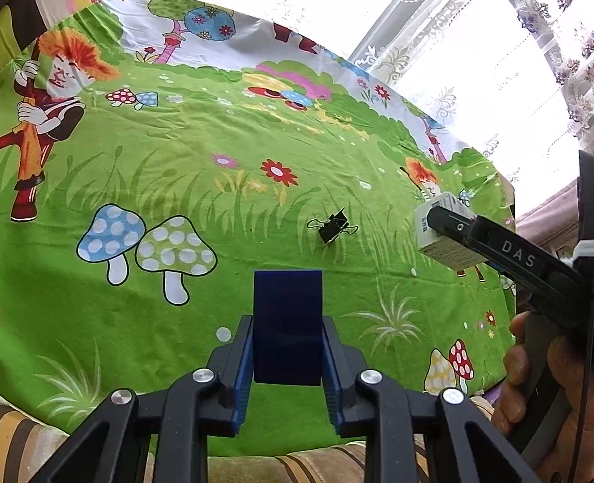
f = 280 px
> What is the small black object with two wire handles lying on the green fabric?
A binder clip.
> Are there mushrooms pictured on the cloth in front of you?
Yes, there are.
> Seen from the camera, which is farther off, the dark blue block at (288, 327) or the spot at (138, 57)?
the spot at (138, 57)
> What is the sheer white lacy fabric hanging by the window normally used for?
Covering a window and softening the light.
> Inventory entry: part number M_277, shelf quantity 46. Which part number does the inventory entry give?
The inventory entry gives part number M_277.
